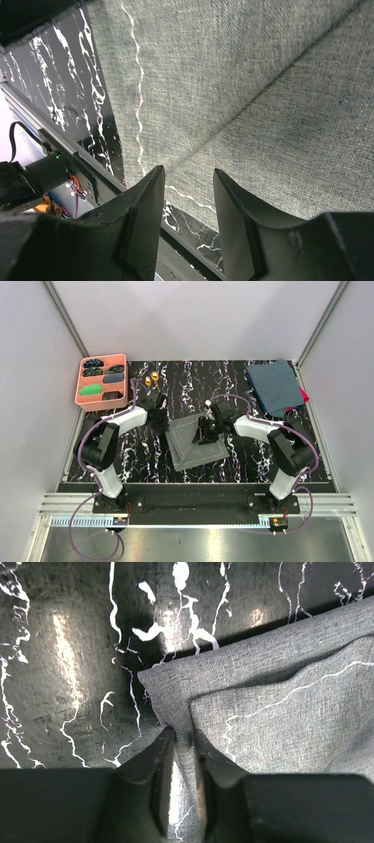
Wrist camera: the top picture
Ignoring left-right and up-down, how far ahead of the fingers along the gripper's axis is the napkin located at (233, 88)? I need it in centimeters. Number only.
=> 3.6
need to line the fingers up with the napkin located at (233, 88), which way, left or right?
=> right
